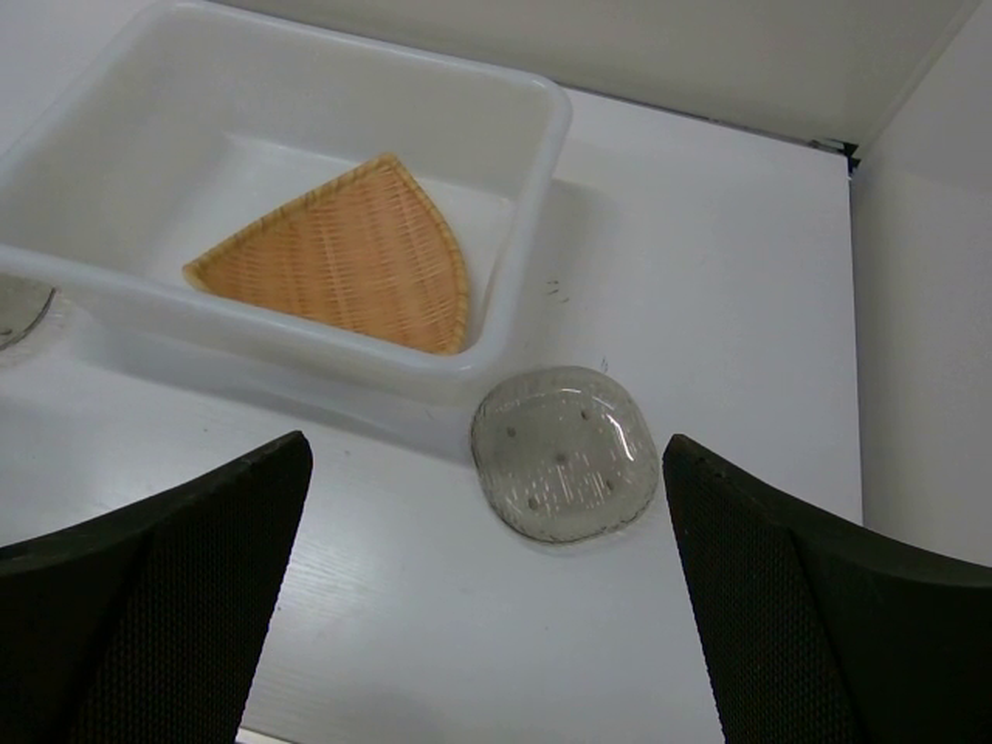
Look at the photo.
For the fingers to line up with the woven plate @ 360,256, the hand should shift 0.13 m left.
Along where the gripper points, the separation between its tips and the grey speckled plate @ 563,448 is 0.19 m.
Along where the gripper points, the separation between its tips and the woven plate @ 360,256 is 0.35 m.
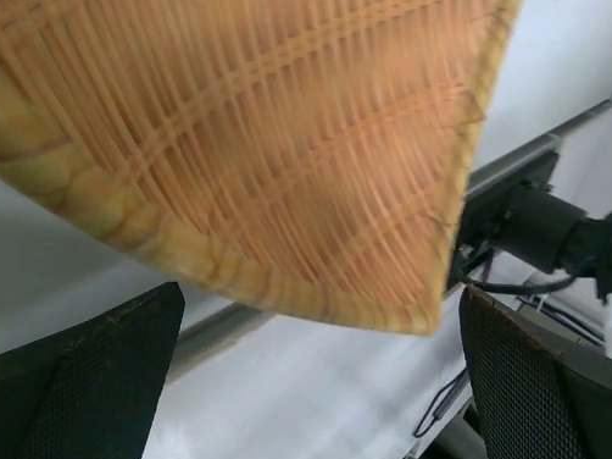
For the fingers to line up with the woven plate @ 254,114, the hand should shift 0.02 m left.
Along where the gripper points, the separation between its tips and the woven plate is 0.04 m.
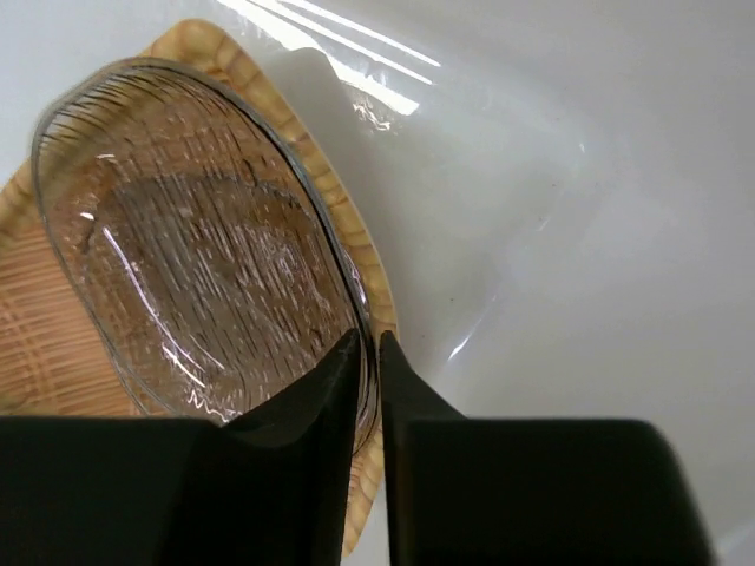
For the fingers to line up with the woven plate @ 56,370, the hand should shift 0.15 m left.
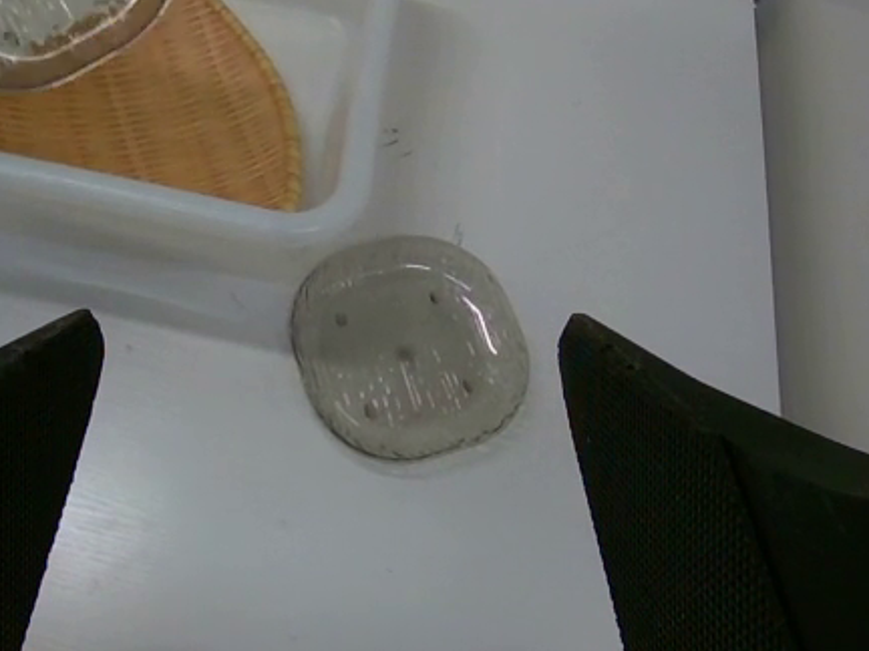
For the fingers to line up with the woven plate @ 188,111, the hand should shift 0.12 m left.
